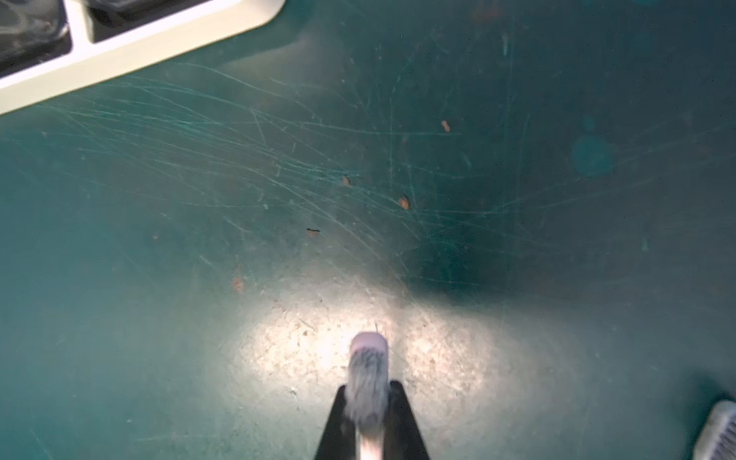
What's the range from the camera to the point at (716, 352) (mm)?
It's roughly 113 millimeters from the lens.
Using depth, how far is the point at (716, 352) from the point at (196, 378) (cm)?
Around 20.2 centimeters, point to point.
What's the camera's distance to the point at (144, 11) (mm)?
The point at (144, 11) sits about 117 millimeters away.
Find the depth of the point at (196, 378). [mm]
It's about 159 millimeters away.
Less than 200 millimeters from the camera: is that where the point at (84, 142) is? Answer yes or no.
Yes.
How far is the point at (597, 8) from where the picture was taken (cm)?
10.2 centimeters from the camera.
